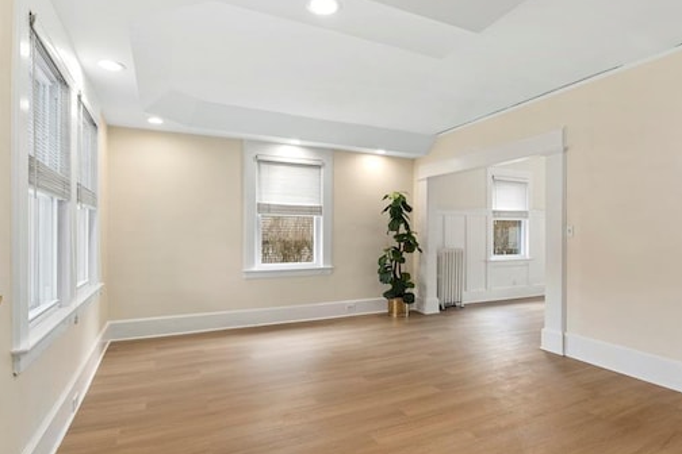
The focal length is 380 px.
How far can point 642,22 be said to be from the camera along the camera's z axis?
2433 millimetres

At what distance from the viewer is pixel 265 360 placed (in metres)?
3.87

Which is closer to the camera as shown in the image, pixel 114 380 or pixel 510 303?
pixel 114 380

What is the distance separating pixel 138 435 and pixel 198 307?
101 inches

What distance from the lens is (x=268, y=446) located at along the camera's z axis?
2.31m

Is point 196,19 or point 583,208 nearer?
point 196,19

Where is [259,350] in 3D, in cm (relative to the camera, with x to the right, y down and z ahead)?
(-85, 133, 418)

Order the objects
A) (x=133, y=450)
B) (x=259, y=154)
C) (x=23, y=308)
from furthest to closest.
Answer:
(x=259, y=154) → (x=133, y=450) → (x=23, y=308)

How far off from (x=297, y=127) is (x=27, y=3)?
3119 millimetres

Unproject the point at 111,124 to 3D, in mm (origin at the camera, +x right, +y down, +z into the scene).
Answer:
(-2601, -1174, 4659)

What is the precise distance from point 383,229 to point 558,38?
380 cm

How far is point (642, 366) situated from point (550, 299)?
3.18 feet

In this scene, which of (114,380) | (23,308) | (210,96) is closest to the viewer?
(23,308)

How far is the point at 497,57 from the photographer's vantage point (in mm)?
2975

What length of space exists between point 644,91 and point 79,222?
16.3 feet

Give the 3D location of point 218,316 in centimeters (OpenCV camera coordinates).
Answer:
(-155, 116, 509)

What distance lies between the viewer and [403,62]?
10.4 feet

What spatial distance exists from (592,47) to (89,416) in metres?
4.55

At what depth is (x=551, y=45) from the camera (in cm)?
276

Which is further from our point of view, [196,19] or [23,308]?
[196,19]

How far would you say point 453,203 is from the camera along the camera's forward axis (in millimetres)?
6462

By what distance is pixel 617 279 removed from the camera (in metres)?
3.19

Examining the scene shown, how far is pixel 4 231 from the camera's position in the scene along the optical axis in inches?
66.8
